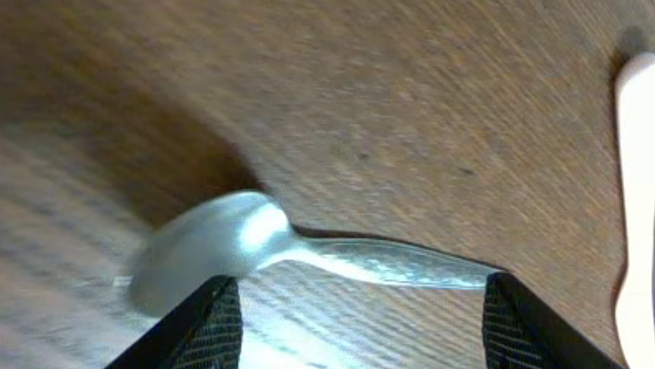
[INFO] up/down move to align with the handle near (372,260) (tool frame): 3 cm down
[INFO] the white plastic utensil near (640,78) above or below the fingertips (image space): above
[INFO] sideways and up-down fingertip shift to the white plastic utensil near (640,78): 9 cm to the right and 0 cm up
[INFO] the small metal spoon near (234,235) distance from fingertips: 4 cm
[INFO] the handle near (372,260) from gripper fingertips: 5 cm
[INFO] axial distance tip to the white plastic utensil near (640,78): 10 cm
